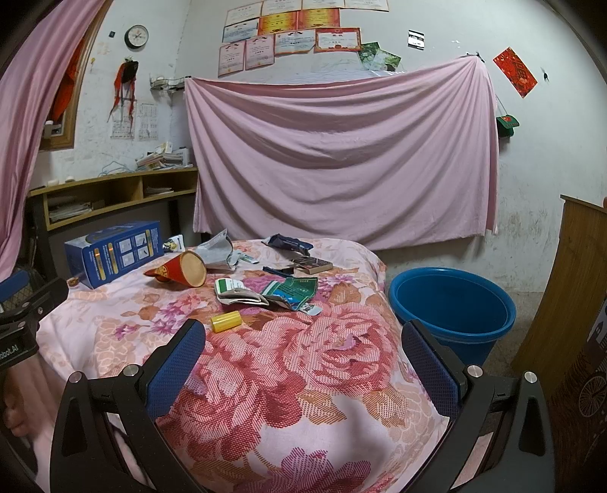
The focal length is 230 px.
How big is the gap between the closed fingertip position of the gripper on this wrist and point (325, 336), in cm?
9.2

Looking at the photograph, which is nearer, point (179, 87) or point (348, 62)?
point (348, 62)

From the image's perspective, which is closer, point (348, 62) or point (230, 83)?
point (348, 62)

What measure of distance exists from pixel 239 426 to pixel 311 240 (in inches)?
17.36

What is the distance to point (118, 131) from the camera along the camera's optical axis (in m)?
0.905

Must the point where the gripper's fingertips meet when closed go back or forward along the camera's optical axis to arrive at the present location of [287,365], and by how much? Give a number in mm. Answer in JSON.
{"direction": "forward", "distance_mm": 35}

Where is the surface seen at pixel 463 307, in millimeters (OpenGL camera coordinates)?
(371, -125, -428)

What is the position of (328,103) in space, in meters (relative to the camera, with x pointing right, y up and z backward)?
(0.145, 0.780, -1.037)

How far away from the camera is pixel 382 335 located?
215 millimetres

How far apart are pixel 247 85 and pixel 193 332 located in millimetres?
1415

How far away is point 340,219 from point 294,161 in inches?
15.42

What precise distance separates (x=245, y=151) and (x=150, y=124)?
2.447 feet

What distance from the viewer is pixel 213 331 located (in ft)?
0.667

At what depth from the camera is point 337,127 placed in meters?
1.084

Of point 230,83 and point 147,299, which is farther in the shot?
point 230,83

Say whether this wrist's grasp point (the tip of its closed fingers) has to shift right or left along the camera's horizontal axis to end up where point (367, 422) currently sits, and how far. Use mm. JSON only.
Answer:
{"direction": "right", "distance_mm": 41}

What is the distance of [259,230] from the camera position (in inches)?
50.05

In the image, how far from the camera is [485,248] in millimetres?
1100

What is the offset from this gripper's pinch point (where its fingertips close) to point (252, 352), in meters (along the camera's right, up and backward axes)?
(-0.040, -0.045, -0.046)

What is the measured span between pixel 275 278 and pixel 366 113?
108.3cm

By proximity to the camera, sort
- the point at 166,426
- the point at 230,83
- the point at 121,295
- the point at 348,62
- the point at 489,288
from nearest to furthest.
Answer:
the point at 166,426, the point at 121,295, the point at 489,288, the point at 348,62, the point at 230,83

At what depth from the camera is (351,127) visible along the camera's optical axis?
107.3 centimetres

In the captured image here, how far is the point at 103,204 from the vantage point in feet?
2.681

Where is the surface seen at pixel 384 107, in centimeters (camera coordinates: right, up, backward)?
(43.0, 75.2, -97.9)

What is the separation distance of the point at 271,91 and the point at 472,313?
1.339 metres

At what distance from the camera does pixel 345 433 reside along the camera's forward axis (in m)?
0.107

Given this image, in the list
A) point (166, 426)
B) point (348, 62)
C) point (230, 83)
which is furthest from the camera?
point (230, 83)
